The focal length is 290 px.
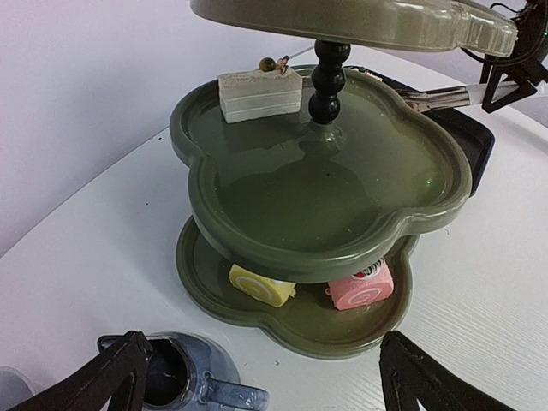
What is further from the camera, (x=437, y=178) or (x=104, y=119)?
(x=104, y=119)

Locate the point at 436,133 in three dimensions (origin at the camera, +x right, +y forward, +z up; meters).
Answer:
(0.145, 0.217, 0.057)

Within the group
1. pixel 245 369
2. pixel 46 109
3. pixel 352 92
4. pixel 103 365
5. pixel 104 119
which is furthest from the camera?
pixel 104 119

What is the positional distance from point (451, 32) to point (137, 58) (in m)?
0.435

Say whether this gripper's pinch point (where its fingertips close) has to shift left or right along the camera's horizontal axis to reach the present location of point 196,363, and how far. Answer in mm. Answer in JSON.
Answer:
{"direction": "left", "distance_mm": 45}

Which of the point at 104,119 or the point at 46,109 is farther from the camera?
the point at 104,119

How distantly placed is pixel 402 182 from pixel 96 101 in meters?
0.412

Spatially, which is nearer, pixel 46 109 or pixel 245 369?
pixel 245 369

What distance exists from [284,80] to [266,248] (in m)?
0.151

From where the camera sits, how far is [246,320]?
0.255 metres

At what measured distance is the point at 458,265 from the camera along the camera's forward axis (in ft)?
0.925

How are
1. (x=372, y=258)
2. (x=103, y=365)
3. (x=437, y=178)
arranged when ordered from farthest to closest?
(x=437, y=178)
(x=372, y=258)
(x=103, y=365)

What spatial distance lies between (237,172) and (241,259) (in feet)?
0.231

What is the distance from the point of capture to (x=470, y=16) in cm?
8.0

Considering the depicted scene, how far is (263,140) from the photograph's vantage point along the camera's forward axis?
0.223 m

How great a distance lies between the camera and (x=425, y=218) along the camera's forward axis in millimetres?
158

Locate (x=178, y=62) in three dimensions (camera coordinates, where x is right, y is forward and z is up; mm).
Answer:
(-149, 451, 238)

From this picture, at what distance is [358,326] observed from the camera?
0.802ft

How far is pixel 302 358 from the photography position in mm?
235

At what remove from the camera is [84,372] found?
0.061m

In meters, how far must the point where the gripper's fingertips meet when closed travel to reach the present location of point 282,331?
0.164

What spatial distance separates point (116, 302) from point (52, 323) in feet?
0.297

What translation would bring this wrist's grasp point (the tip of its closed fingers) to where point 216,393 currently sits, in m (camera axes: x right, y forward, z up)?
(-0.031, 0.062, -0.068)

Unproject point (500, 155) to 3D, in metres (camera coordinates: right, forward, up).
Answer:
(0.422, 0.406, 0.081)

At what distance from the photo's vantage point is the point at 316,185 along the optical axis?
18.9cm

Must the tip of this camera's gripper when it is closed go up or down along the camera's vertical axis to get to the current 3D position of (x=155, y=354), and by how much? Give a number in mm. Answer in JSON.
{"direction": "down", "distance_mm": 54}

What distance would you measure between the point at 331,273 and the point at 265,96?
158 mm
